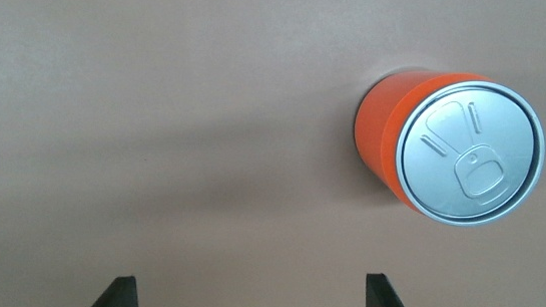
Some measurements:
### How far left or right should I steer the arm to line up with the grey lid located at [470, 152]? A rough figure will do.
23 centimeters to the right or so.

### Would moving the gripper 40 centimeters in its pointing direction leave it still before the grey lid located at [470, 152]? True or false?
False.

